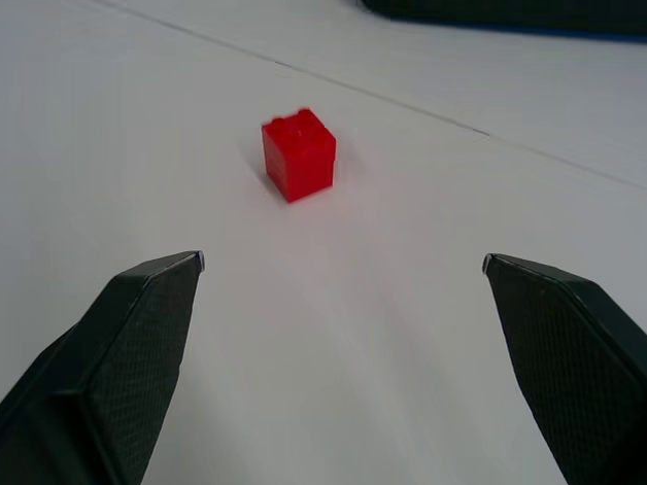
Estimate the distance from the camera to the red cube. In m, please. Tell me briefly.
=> Roughly 0.221m from the viewpoint.
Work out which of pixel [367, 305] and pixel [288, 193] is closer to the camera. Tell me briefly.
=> That would be pixel [367, 305].
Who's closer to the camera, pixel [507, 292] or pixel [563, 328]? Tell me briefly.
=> That would be pixel [563, 328].
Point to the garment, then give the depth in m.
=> I can't spot any garment.
